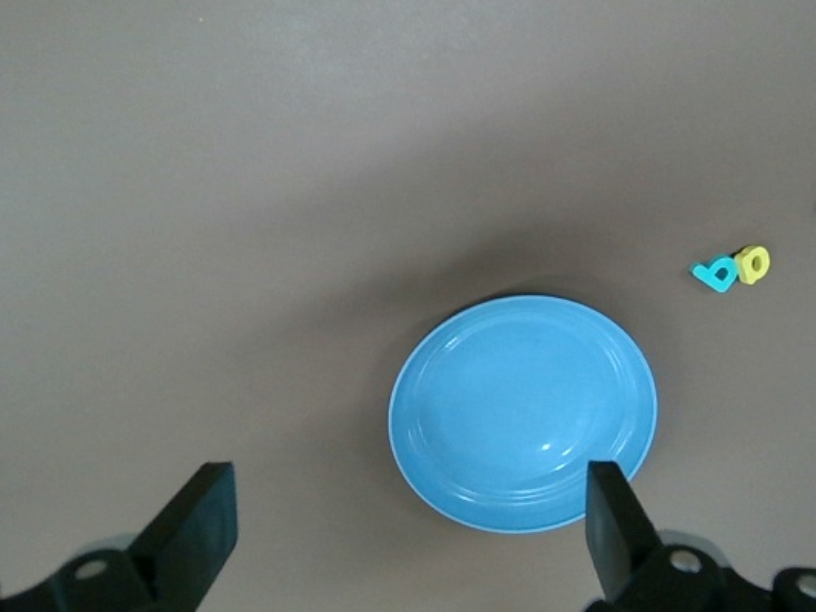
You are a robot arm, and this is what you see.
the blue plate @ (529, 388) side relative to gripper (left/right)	right
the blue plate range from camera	45 cm
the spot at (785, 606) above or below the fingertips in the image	below
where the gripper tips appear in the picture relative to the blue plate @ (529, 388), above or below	below
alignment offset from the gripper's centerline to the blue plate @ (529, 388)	right by 7 cm; down by 7 cm
